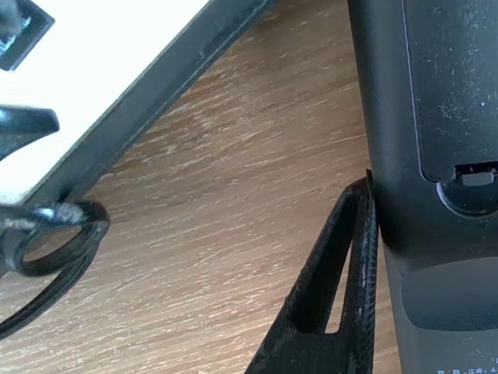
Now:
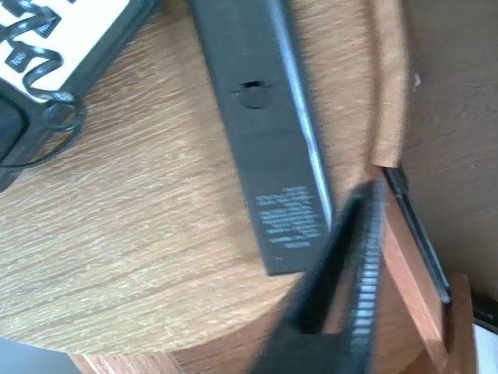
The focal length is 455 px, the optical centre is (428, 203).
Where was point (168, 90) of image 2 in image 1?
[261, 155]
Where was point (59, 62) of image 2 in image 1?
[43, 127]
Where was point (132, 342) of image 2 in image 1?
out of view
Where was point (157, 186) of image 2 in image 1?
[226, 314]
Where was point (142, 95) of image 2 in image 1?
[208, 162]
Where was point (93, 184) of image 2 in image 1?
[106, 309]
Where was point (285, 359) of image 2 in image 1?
on the gripper
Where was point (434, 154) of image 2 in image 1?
hidden
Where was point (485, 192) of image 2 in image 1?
out of view
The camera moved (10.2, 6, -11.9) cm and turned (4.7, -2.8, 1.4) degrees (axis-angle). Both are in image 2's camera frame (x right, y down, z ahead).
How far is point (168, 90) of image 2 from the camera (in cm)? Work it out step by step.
Match in image 1: (261, 155)
Lens distortion: small
With the camera's turn undone = (261, 155) rotated by (-4.7, 2.8, -1.4) degrees = (286, 197)
Disparity in x = 286 - 168 = 118 px
Pixels from centre = 286 - 428 = -142 px
Depth = (focal length · move right - pixels from centre · move ahead) / disparity = (455 · 10.2 - (-142) · (-11.9)) / 118 = (4641 - 1689.8) / 118 = 2951.2 / 118 = 25.0 cm
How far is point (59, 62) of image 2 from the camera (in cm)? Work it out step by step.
Match in image 1: (43, 127)
Lens distortion: small
With the camera's turn undone = (43, 127) rotated by (-4.7, 2.8, -1.4) degrees = (82, 176)
Disparity in y = 176 - 62 = 114 px
Pixels from centre = 176 - 203 = -27 px
Depth = (focal length · move down - pixels from centre · move ahead) / disparity = (455 · 6 - (-27) · (-11.9)) / 114 = (2730 - 321.3) / 114 = 2408.7 / 114 = 21.1 cm
